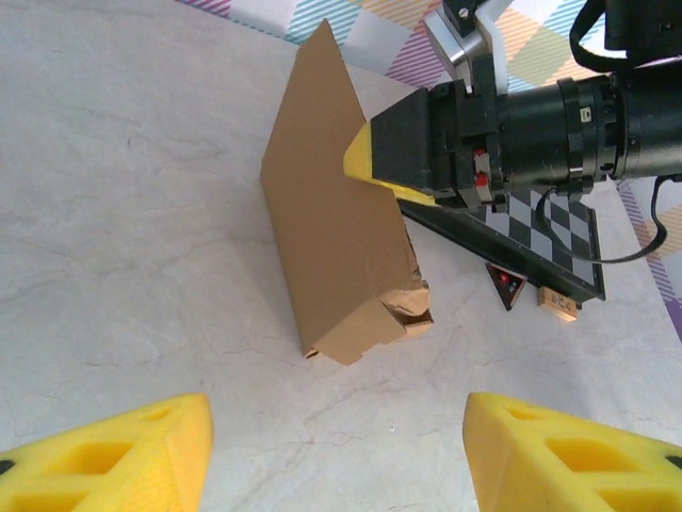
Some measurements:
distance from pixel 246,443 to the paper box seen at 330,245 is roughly 0.190 metres
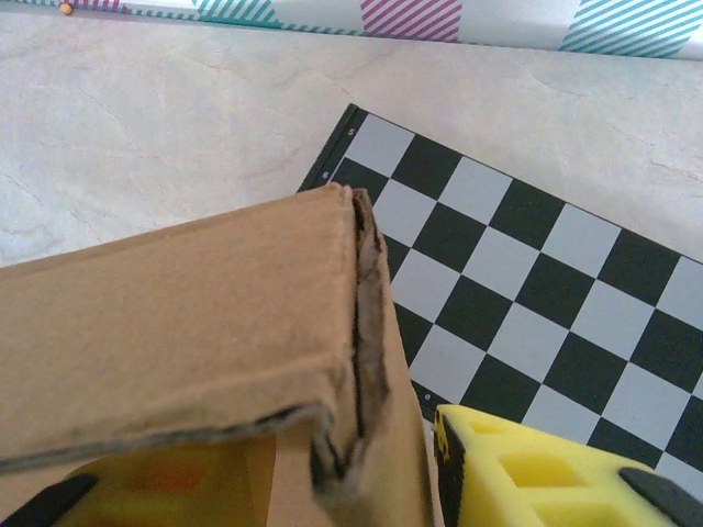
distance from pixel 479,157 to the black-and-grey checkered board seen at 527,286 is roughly 0.122 metres
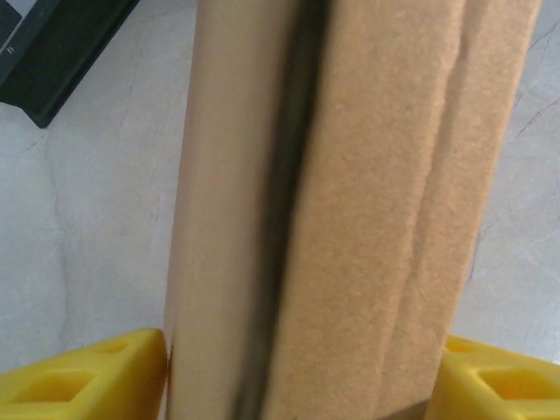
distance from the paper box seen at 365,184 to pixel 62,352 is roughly 0.270 metres
